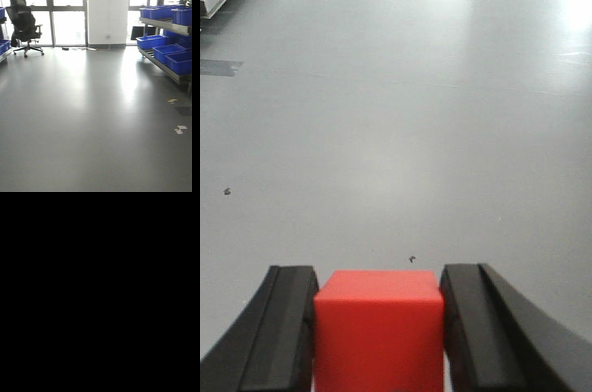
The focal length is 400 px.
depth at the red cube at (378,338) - 0.1 metres
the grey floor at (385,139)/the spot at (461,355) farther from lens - The grey floor at (385,139)
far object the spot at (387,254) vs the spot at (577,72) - The spot at (577,72)
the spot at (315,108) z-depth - 1.8 metres
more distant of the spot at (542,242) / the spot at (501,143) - The spot at (501,143)
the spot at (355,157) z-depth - 1.6 metres
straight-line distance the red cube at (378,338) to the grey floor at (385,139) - 1.5 metres
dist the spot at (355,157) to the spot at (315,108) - 0.4 metres
